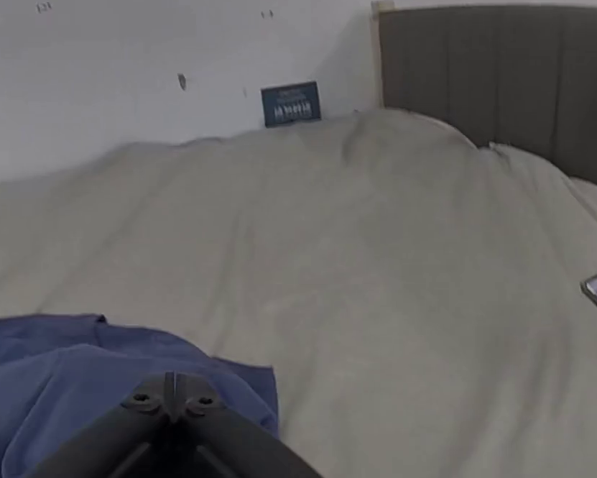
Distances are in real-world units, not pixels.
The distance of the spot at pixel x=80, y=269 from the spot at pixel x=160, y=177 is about 347mm.
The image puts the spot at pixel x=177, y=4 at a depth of 943mm.
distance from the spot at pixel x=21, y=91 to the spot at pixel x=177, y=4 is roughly 501mm
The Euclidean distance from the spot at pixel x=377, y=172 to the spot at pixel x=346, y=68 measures 623mm.
